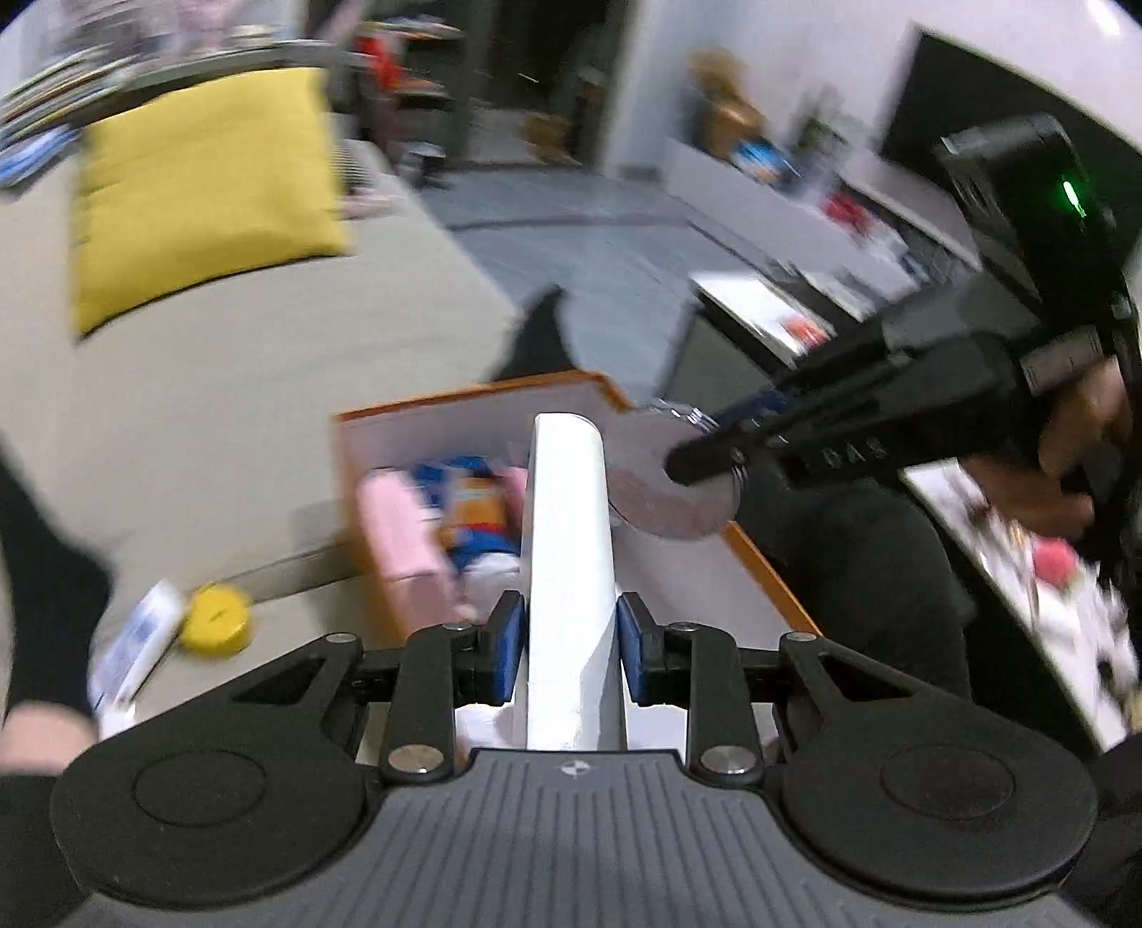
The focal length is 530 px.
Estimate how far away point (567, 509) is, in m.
0.153
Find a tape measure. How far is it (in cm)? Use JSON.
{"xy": [215, 629], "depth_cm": 30.8}
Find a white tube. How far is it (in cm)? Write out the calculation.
Pixel: (569, 565)
Endpoints: (524, 583), (614, 581)
Size in the image = √((614 − 524)² + (583 − 581)²) = 90 px
True size ≈ 2.4 cm
Depth = focal length × true size ÷ size in the image = 530 × 2.4 ÷ 90 = 14.1 cm
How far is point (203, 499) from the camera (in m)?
0.385
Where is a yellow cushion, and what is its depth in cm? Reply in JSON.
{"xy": [208, 182], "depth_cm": 54.1}
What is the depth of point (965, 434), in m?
0.128
